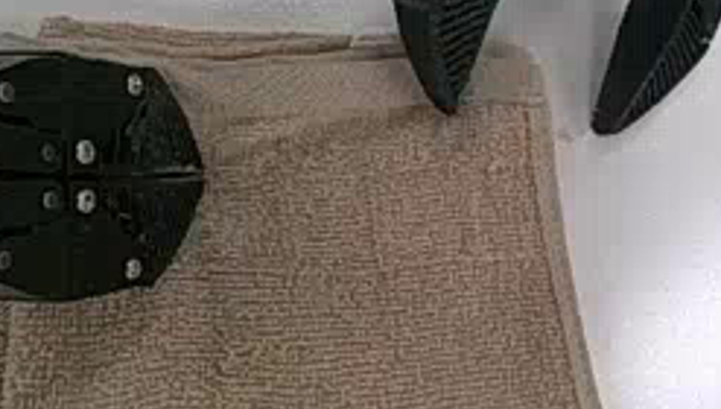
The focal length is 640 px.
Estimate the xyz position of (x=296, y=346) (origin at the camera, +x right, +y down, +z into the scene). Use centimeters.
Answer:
(-2.0, 4.6, 21.1)

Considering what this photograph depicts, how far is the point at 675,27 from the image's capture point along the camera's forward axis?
23.9 cm

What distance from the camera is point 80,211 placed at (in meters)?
0.153

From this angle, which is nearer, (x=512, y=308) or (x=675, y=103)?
(x=512, y=308)

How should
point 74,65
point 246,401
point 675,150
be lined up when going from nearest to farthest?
point 74,65
point 246,401
point 675,150

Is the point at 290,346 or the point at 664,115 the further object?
the point at 664,115

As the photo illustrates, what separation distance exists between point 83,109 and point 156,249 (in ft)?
0.143

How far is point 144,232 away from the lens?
0.575 feet

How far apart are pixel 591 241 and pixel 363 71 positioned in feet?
0.372

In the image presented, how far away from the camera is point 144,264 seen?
0.175 meters

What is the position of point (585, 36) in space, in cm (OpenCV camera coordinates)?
(9.5, -7.1, 25.7)

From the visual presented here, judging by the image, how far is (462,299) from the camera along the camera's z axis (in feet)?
0.748

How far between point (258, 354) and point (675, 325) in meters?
0.170

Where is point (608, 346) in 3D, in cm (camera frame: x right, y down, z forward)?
(9.8, 5.6, 24.7)

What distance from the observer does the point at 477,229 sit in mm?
231

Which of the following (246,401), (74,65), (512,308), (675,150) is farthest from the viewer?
(675,150)

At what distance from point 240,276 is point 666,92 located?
18.4cm

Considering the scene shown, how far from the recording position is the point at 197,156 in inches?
7.86

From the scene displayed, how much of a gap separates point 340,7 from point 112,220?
0.378 feet

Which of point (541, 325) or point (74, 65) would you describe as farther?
point (541, 325)

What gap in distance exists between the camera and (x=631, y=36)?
24.9cm

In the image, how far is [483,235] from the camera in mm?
232

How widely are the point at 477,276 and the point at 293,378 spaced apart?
74 mm
